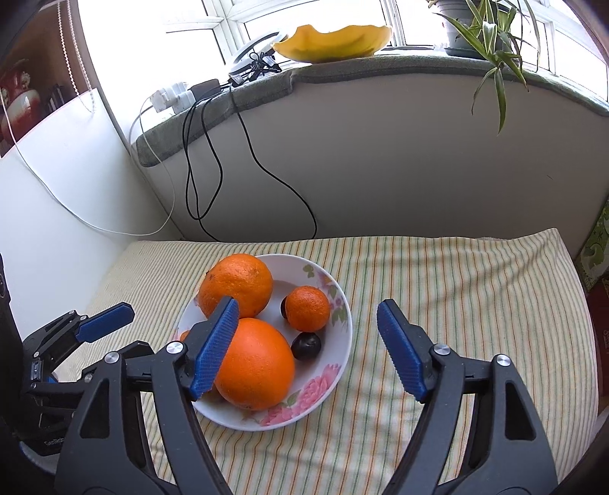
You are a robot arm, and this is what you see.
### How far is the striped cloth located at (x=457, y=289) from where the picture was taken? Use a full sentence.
From the viewpoint of this photo, the striped cloth located at (x=457, y=289) is 190 millimetres away.

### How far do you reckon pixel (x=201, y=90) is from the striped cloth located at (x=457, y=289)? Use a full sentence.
A string stretched from pixel (x=201, y=90) to the striped cloth located at (x=457, y=289) would measure 540 millimetres.

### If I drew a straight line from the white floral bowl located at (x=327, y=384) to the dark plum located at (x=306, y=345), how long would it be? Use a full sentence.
Measured in 3D, the distance from the white floral bowl located at (x=327, y=384) to the dark plum located at (x=306, y=345) is 38 millimetres.

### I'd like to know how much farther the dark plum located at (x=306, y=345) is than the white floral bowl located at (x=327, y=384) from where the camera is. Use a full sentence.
The dark plum located at (x=306, y=345) sits deeper in the scene than the white floral bowl located at (x=327, y=384), by 30 millimetres.

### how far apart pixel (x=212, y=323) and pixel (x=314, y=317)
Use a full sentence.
A string stretched from pixel (x=212, y=323) to pixel (x=314, y=317) would measure 100 millimetres.

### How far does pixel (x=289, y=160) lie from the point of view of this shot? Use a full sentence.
Relative to the camera, pixel (x=289, y=160) sits at a depth of 378 millimetres.

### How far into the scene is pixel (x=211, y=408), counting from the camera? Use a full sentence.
The depth at pixel (x=211, y=408) is 148 millimetres.

